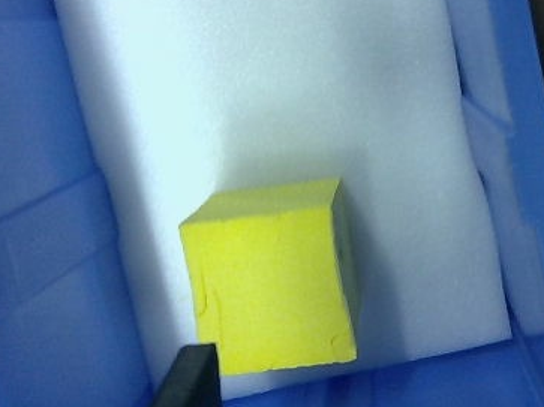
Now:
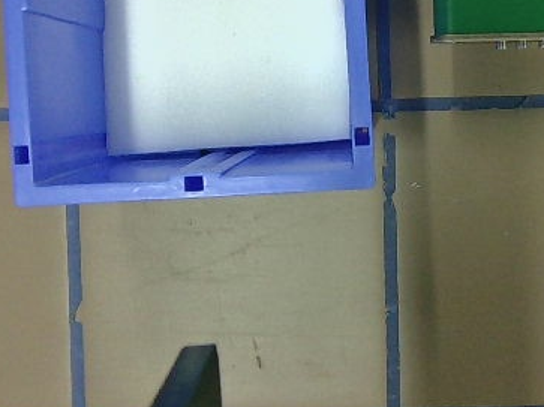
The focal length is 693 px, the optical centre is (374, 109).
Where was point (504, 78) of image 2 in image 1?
out of view
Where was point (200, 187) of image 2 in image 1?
out of view
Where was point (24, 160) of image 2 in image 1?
out of view
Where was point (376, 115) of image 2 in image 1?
hidden
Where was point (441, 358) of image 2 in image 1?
out of view
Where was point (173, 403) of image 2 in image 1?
on the gripper
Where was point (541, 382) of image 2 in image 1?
out of view
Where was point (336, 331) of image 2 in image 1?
out of view
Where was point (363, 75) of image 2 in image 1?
out of view
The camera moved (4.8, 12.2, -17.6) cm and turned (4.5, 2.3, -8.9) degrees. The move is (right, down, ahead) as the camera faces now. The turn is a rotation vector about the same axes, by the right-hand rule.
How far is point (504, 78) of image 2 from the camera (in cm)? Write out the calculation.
In image 1: out of view, so can't triangulate
Estimated depth ≈ 52.6 cm
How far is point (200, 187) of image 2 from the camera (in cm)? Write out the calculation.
In image 1: out of view, so can't triangulate
Estimated depth ≈ 38.7 cm
